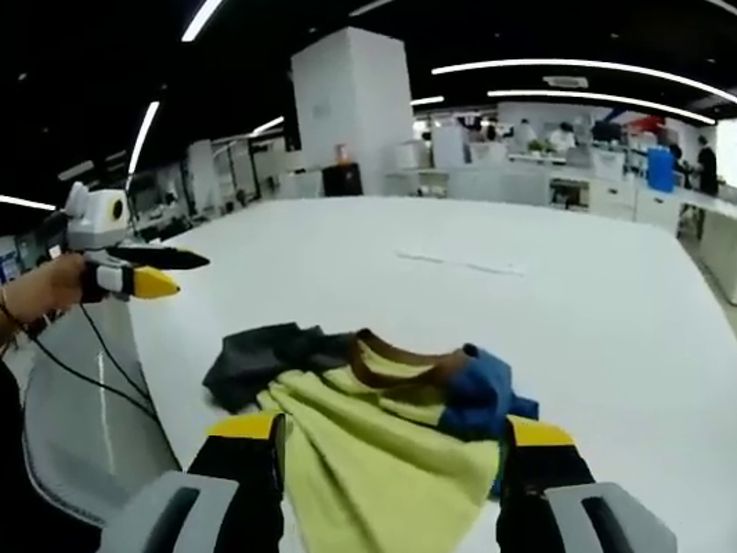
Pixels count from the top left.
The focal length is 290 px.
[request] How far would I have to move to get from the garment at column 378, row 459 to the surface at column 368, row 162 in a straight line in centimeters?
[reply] 313 centimetres
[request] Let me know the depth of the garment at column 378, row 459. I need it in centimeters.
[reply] 22 centimetres
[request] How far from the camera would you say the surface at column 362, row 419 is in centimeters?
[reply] 26 centimetres
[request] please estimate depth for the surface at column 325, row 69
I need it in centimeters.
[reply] 277 centimetres
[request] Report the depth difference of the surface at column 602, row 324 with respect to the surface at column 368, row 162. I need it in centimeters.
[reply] -272 centimetres
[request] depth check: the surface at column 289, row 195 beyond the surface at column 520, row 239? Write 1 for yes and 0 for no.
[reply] 1
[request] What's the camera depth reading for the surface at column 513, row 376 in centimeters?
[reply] 28 centimetres
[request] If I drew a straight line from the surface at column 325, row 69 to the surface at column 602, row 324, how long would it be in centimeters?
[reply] 359 centimetres
